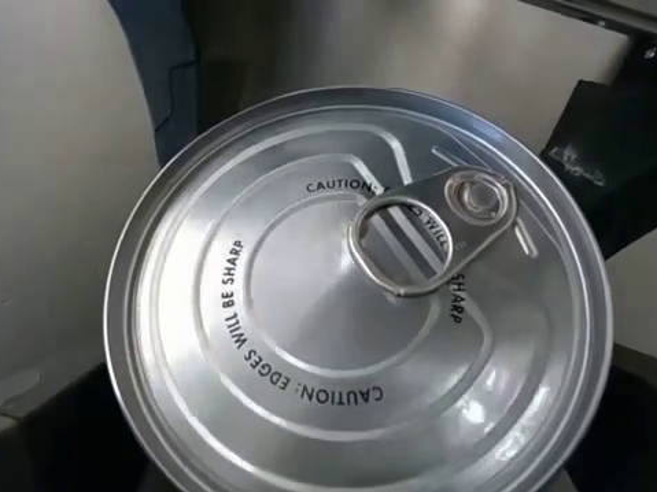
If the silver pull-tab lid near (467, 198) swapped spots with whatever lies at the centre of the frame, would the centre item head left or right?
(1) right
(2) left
1
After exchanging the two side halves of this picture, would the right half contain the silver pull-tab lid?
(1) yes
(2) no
2
